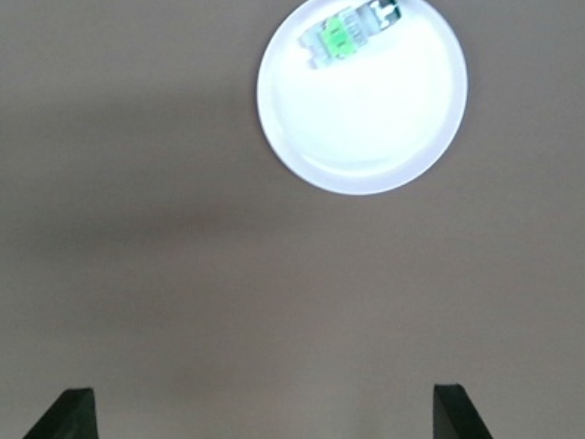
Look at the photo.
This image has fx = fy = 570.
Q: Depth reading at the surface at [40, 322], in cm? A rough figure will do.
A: 58
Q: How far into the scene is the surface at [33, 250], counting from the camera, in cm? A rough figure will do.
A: 56
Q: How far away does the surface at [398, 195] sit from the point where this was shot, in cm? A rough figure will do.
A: 55
